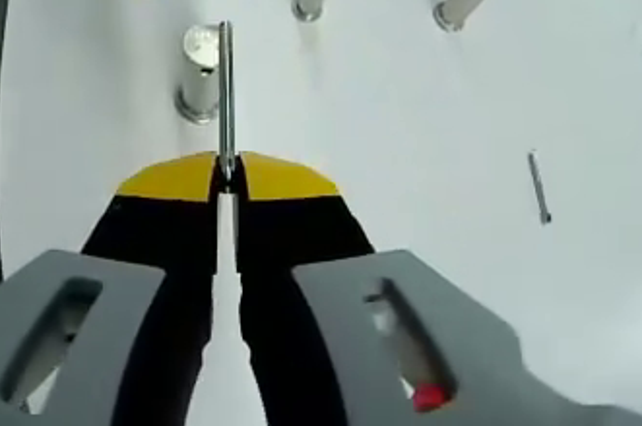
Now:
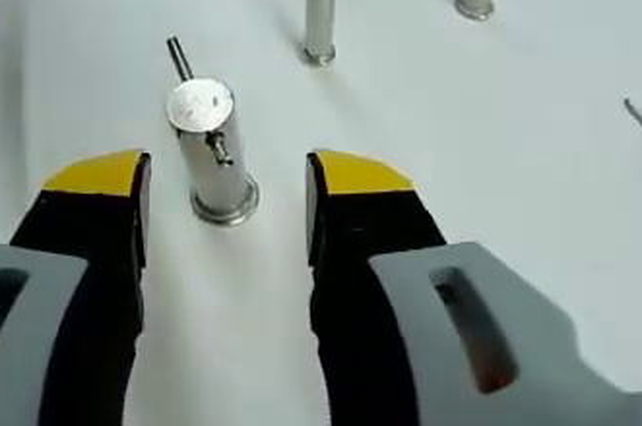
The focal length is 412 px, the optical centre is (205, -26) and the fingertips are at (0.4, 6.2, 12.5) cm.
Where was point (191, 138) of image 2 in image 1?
[192, 63]
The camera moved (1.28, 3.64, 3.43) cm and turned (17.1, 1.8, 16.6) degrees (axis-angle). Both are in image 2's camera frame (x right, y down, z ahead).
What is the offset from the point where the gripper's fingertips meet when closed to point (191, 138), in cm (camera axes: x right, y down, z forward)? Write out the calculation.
Match in image 1: (192, 63)
Lens distortion: too large to triangulate
Depth ≈ 10.8 cm
Right of the camera ≈ -0.4 cm
Down from the camera ≈ 4.6 cm
Offset = (right, down, depth) − fingertips = (-0.4, 4.6, 10.8) − (0.4, 6.2, 12.5) = (-0.8, -1.6, -1.7) cm
Would closing now pinch that exact spot? maybe
